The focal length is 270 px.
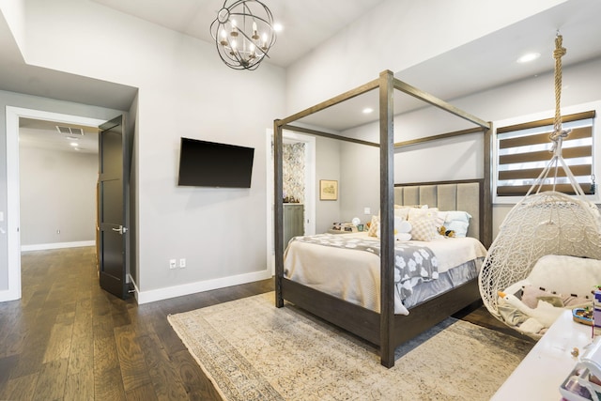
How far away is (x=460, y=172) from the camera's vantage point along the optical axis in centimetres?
366

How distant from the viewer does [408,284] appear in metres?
2.21

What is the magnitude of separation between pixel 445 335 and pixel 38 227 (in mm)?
9175

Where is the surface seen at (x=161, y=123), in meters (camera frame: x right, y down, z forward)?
(-1.75, -0.97, 3.43)

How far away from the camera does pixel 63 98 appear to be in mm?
3518

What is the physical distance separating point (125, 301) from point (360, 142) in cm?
389

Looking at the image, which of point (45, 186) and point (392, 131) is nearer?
point (392, 131)

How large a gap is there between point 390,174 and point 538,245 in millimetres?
2088

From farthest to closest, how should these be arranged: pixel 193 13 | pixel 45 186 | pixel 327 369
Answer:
pixel 45 186 → pixel 193 13 → pixel 327 369

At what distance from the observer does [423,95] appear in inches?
87.2

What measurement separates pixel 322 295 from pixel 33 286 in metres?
4.21

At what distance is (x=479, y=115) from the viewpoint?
11.4ft

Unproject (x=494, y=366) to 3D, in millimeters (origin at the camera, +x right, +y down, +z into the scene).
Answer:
(1411, 1210, 1989)

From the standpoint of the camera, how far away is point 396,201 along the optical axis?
14.0 ft

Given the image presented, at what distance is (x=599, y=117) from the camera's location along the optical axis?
8.59 ft

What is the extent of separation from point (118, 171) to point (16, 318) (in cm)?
186

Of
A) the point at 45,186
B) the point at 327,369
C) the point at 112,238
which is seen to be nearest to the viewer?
the point at 327,369

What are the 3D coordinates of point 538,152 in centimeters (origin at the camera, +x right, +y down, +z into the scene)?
(264, -53, 303)

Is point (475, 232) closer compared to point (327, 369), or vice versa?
point (327, 369)

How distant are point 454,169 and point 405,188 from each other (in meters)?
0.73

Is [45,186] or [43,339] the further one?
[45,186]

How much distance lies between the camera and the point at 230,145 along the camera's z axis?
12.6 feet

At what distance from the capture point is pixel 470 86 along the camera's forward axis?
3295 mm
